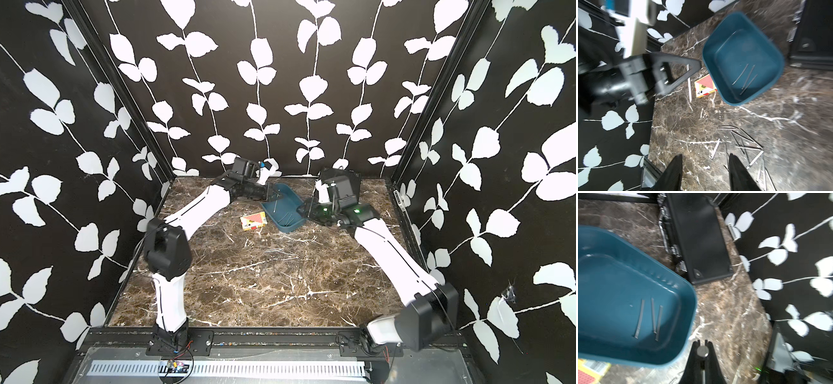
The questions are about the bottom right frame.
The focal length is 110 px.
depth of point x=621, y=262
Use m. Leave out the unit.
0.227
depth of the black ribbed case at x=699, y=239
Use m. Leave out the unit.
0.316
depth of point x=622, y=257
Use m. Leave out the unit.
0.222
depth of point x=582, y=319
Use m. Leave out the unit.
0.178
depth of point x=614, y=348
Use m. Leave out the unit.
0.176
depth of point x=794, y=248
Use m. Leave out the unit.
0.485
